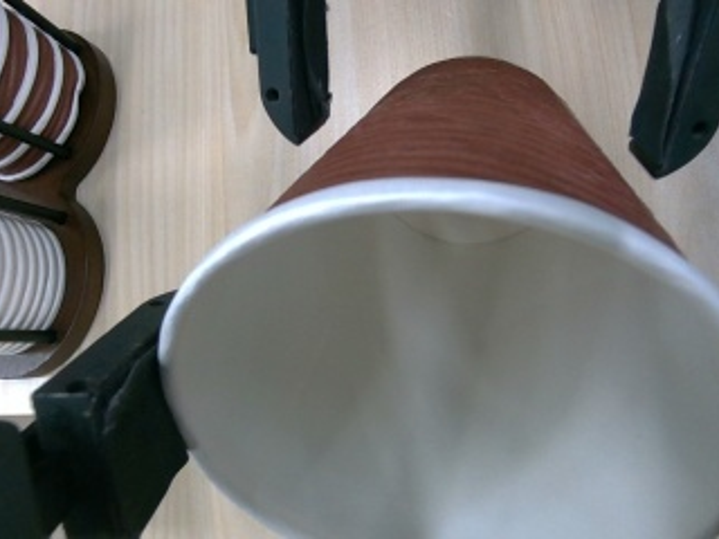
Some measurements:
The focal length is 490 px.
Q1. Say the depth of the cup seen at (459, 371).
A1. 9.9 cm

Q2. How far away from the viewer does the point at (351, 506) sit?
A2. 8.1 cm

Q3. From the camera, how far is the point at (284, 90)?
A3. 10.5 cm

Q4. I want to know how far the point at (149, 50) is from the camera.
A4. 28.7 cm

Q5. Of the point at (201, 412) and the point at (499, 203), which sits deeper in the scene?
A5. the point at (201, 412)

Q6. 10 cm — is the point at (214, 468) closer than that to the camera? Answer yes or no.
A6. yes

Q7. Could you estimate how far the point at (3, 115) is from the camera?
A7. 24.7 cm

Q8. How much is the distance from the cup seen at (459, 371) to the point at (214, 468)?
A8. 5.1 cm

